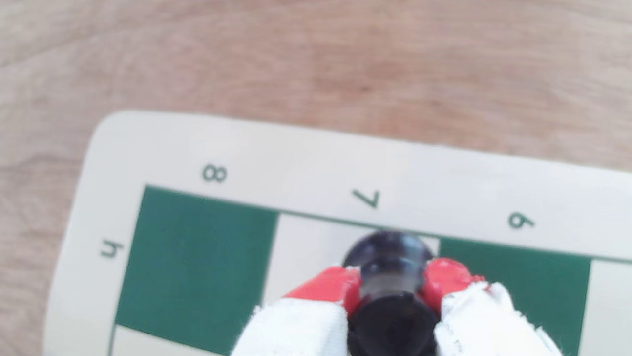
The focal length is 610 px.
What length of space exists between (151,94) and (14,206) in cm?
5.5

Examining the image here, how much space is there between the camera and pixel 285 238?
0.463 feet

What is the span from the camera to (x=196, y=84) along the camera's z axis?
0.516ft

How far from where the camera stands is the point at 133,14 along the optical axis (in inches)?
6.62

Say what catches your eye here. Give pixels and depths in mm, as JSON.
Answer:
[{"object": "rook", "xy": [391, 329], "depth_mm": 102}]

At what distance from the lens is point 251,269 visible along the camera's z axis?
14.0 cm

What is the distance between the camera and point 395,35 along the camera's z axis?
15.3 cm

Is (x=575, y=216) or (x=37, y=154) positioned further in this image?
(x=37, y=154)

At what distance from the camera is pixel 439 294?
0.103m

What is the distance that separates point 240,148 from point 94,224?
45mm

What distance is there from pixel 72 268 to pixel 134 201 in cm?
2.6

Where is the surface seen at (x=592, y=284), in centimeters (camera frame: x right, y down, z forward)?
(6.4, 2.6, 12.7)

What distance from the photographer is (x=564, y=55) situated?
0.144 m

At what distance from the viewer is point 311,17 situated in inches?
6.23

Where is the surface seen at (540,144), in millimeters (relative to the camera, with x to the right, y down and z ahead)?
(54, -8, 139)
